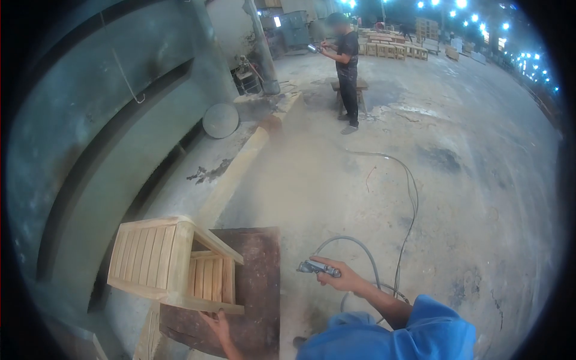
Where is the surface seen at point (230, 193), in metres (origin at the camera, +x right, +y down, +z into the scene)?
(-0.499, 0.104, 1.475)

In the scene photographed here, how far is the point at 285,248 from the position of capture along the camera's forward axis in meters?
1.522

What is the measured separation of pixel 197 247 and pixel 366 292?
112.3 cm

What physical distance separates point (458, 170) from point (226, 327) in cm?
254.0

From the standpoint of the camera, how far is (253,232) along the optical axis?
3.145 feet

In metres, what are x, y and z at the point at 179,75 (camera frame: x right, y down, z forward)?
(-1.580, -1.510, 1.954)

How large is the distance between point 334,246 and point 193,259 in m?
1.099

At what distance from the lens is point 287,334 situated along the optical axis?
1.081 metres

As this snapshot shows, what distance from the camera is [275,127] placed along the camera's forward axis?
193.3 centimetres

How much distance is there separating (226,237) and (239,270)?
0.218 m

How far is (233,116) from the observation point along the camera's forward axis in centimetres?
283.2

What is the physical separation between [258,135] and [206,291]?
153.2 centimetres

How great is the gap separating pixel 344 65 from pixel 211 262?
2174 mm

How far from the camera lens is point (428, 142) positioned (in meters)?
1.951

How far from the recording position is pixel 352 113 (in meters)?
2.142

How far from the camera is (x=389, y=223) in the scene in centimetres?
143.4

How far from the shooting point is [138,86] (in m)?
1.293

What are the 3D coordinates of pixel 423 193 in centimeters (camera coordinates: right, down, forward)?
(133.1, 12.3, 148.7)
